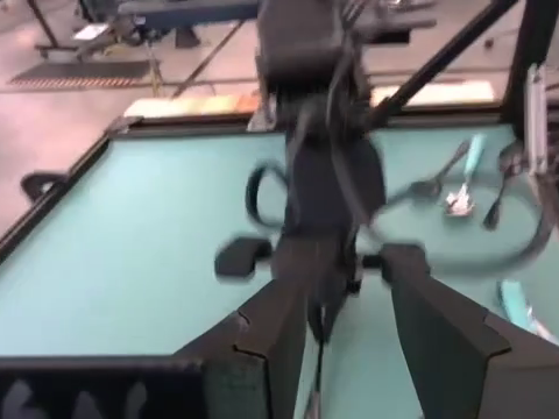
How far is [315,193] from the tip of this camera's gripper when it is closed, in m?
0.13

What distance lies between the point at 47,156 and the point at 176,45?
1774 mm

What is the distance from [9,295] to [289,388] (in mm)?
554

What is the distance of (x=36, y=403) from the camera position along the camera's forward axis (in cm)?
3.9

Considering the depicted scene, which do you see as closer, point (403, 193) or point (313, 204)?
point (313, 204)

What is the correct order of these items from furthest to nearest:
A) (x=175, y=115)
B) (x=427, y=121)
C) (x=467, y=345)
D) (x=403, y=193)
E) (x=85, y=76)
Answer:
(x=85, y=76)
(x=175, y=115)
(x=427, y=121)
(x=403, y=193)
(x=467, y=345)

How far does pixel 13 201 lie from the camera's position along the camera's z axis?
2.27 m

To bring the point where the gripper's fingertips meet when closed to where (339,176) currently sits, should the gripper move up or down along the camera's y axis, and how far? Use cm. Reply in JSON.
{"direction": "up", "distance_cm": 4.0}

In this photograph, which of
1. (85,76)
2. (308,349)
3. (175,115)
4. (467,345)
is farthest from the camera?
(85,76)

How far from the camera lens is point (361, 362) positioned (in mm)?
353

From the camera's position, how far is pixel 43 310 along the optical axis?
18.82 inches

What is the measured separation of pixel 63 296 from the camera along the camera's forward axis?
48.8 centimetres

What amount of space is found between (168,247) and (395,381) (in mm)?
331

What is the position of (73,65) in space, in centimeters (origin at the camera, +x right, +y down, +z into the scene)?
(-195.5, -137.8, 380.5)

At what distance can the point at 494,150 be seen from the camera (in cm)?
54.4

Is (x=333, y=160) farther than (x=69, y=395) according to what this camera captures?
Yes

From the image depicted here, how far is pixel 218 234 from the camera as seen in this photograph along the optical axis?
520 mm

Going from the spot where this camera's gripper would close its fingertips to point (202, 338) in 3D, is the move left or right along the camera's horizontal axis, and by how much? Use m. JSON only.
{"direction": "left", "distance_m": 0.034}

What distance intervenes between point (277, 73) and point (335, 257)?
0.14 m

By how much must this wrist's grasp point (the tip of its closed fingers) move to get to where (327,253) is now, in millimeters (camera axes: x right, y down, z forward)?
(14, 11, 161)

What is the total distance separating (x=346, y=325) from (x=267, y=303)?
0.33 m

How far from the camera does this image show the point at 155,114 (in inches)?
31.66

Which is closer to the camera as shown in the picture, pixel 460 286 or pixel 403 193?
pixel 460 286

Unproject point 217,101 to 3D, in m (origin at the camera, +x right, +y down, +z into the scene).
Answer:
(-0.127, -0.224, 0.801)

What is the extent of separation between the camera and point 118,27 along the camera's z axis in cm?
407.0

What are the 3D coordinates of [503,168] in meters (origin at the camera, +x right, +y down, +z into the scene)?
(0.321, -0.059, 0.509)

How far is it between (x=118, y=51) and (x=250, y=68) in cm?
162.6
